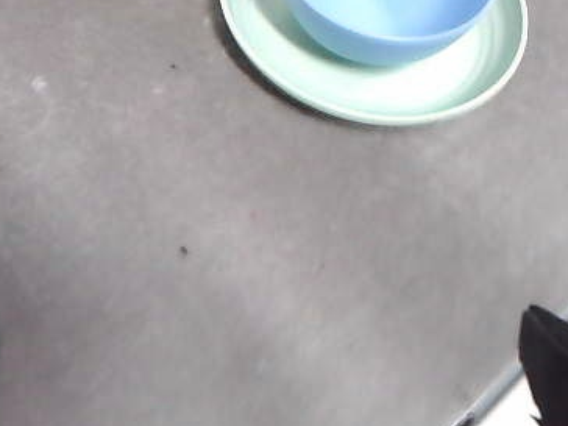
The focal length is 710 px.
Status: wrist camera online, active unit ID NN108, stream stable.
**What's the z-distance of pixel column 125, row 406 from the camera?**
33.9cm.

**Could you estimate how far the plate at column 439, row 88 is from the camera?**
44.6cm.

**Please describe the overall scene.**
A blue bowl rests on a pale green plate at the top of the view, on a largely empty grey surface. A few small dark specks are visible on the surface. Part of a black object appears at the lower right, near the edge of the surface.

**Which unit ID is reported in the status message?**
The reported unit ID is NN108.

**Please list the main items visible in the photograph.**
Blue bowl, pale green plate, grey surface, black object

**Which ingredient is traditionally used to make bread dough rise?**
Yeast

**depth of pixel column 172, row 64**
42.7cm.

**Depth to pixel column 278, row 13, please.**
45.0cm.

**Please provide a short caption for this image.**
Blue bowl on a pale green plate

